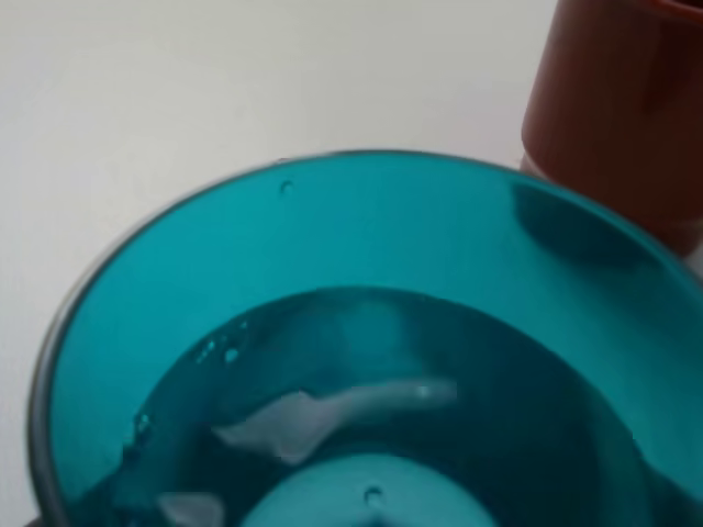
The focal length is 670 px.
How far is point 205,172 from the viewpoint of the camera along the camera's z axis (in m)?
0.245

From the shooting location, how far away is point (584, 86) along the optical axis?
0.189m

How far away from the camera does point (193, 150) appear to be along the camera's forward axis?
0.257m

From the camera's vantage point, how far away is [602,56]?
18.1 cm

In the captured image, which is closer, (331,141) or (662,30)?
(662,30)

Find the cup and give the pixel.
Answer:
[352,362]

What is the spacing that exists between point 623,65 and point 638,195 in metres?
0.041

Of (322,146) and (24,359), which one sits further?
(322,146)

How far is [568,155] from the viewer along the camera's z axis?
0.204m

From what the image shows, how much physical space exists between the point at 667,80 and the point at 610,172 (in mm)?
33

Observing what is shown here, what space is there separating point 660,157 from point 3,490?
0.188 metres

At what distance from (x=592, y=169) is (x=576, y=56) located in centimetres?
3.3

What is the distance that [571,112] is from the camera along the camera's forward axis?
19.7cm

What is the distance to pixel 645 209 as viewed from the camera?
0.201m

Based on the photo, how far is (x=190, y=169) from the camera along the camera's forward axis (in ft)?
0.810

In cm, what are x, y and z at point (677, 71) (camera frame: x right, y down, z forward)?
(8.1, -4.8, 16.9)

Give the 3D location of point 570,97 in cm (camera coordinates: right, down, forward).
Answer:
(6.3, -4.9, 19.5)
